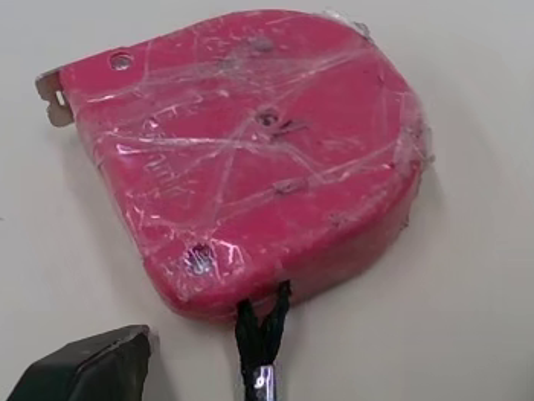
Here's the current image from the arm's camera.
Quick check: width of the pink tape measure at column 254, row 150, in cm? 5.6
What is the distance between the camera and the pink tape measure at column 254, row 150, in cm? 10.2
